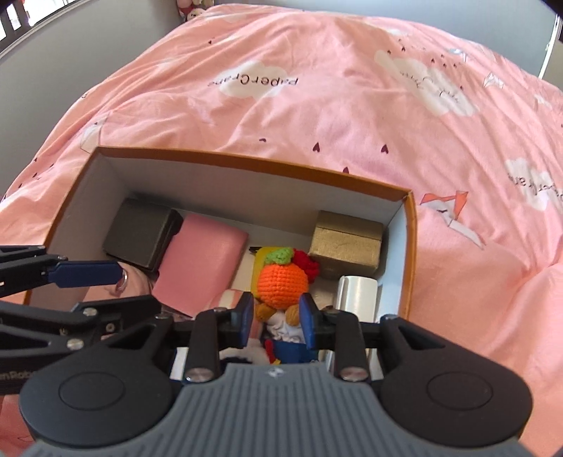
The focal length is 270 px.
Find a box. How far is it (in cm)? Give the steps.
Pixel: (347, 243)
Edge pixels: (312, 242), (379, 255)
Apparent span = √((379 - 312)² + (255 - 242)²) = 68 px
Actual span ≈ 5.7 cm
Depth = focal length × actual span / apparent span = 270 × 5.7 / 68 = 22.6 cm
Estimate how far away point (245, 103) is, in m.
0.403
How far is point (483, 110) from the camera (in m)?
0.381
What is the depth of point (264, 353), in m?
0.188
